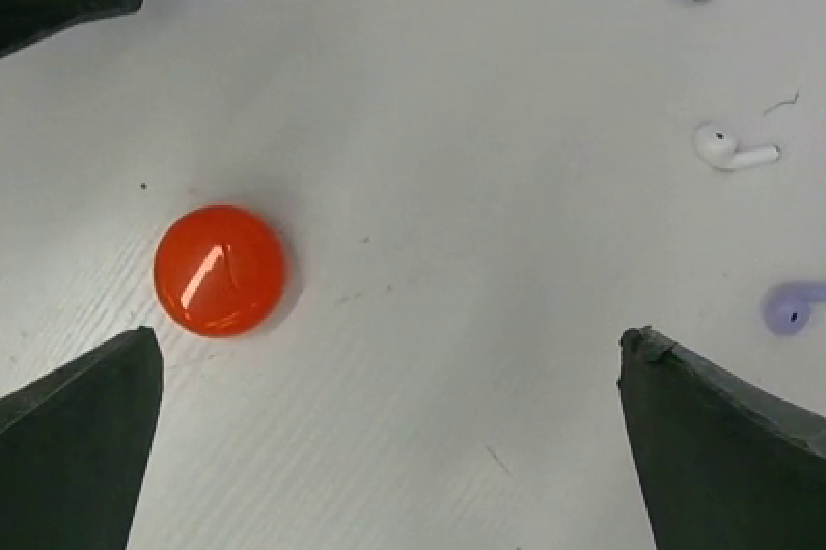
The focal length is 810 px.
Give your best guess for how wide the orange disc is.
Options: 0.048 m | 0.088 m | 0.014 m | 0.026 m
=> 0.048 m
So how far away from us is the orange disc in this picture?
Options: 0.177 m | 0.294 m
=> 0.294 m
